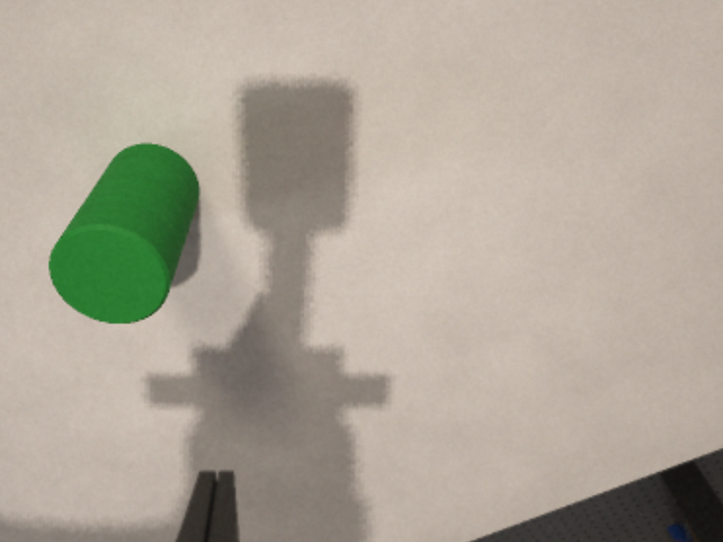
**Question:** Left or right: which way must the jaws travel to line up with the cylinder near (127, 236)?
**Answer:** left

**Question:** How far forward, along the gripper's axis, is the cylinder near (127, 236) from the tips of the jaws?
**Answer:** 3.1 inches

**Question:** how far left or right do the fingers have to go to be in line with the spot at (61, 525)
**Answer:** left 4.4 inches

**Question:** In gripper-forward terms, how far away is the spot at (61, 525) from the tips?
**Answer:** 5.5 inches

